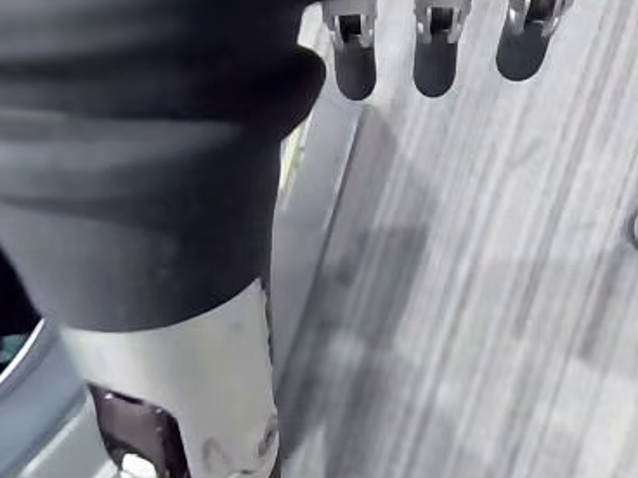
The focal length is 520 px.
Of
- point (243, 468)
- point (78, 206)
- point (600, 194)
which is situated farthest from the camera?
point (600, 194)

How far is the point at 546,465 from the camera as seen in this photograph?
0.532 m

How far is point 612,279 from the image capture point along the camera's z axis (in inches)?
20.13

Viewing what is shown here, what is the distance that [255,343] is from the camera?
0.071m

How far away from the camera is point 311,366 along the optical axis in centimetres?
67.8

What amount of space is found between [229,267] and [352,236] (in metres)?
0.601

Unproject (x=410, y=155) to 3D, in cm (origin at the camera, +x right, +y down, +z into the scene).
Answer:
(11.1, -10.5, 62.9)

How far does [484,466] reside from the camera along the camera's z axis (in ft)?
1.843

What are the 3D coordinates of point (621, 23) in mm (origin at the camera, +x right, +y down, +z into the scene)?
(325, -233, 520)

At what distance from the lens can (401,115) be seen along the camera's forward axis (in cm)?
63.9

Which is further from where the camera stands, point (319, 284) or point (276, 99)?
point (319, 284)

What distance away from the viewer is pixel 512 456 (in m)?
0.549

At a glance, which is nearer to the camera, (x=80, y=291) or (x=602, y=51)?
(x=80, y=291)

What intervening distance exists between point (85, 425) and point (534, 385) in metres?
0.423

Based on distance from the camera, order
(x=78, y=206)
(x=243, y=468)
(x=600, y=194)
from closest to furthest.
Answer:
1. (x=78, y=206)
2. (x=243, y=468)
3. (x=600, y=194)

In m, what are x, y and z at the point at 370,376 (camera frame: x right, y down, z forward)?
(0.061, 0.163, 0.635)

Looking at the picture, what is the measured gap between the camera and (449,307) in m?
0.592

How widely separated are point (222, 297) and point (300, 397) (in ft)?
2.122

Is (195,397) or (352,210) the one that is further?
(352,210)

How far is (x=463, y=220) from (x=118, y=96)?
1.868 feet

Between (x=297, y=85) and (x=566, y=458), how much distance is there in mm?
578

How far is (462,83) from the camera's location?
603 millimetres

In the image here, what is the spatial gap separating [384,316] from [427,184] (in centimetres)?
16.7
